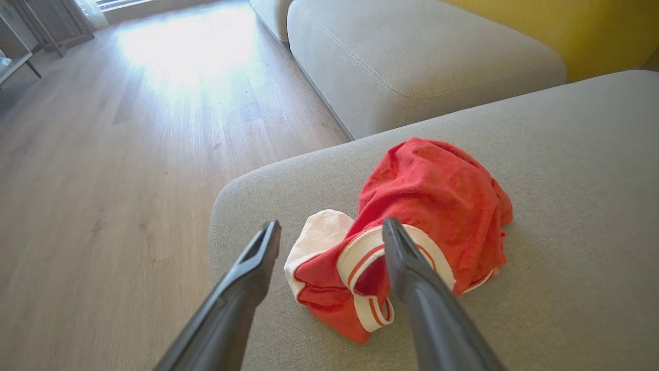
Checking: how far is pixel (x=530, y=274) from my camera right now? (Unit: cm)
27.0 cm.
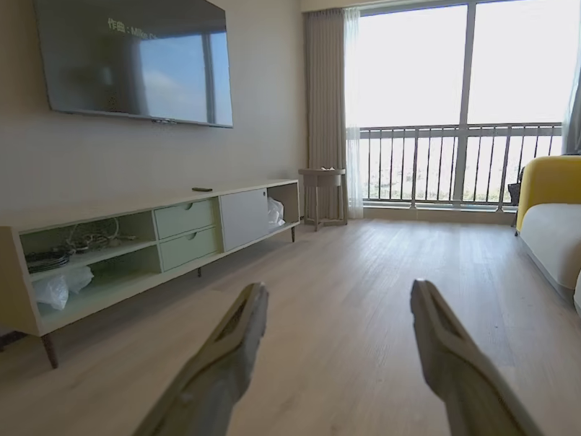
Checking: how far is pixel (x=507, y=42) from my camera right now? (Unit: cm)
283.9 cm.
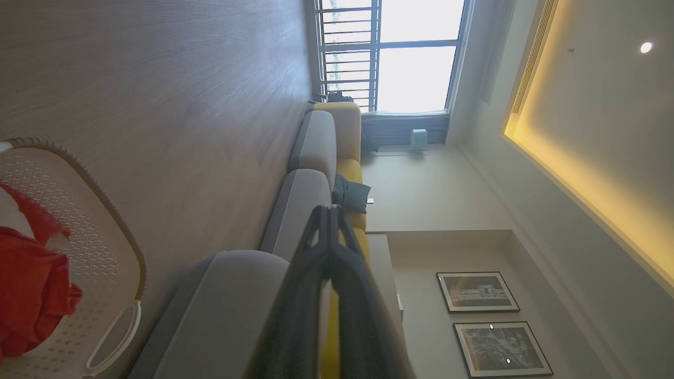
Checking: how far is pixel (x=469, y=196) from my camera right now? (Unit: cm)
279.6 cm.
